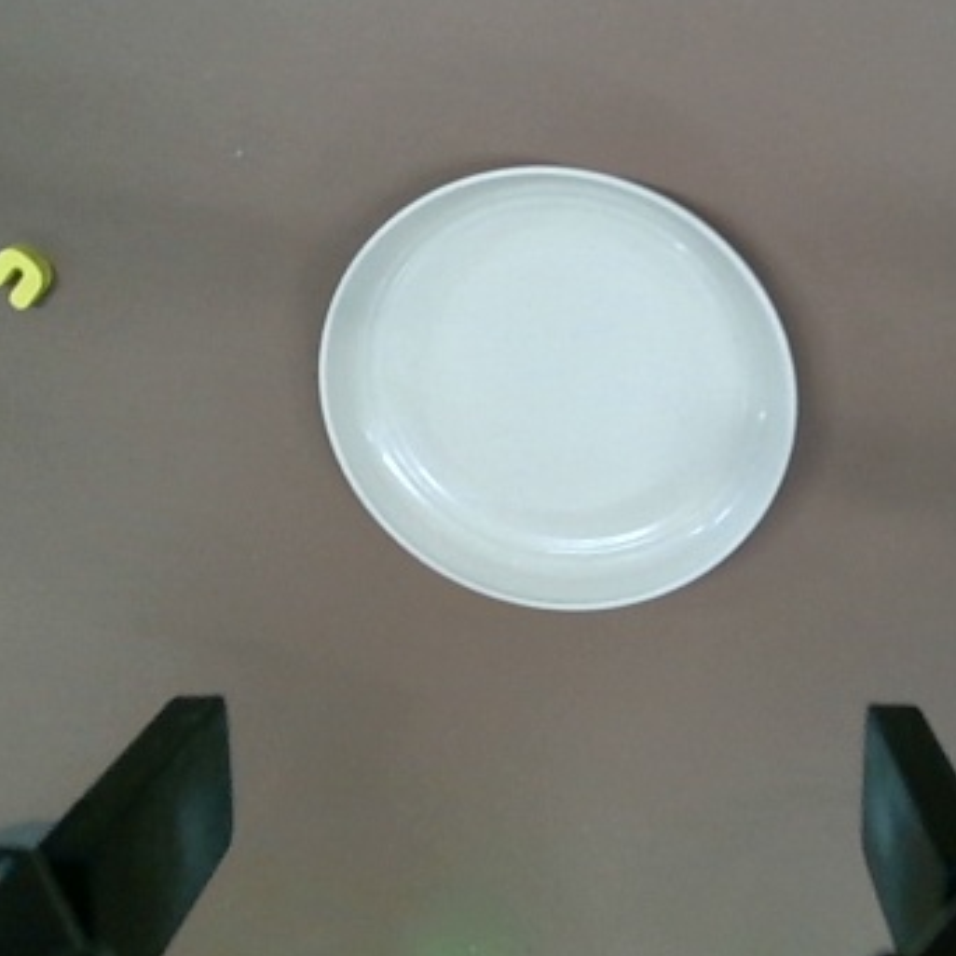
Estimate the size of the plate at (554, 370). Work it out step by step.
Actual span ≈ 19.9 cm
Opposite edges: (322, 388), (795, 388)
Apparent span = 795 − 322 = 473 px
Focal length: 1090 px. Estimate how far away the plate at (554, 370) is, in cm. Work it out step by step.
Distance = focal length × actual span / apparent span = 1090 × 19.9 / 473 = 45.9 cm
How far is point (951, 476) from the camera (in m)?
0.46
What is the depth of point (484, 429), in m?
0.48
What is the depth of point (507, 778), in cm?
55.3
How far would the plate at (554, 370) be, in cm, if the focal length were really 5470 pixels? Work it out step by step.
Distance = focal length × actual span / apparent span = 5470 × 19.9 / 473 = 230.1 cm
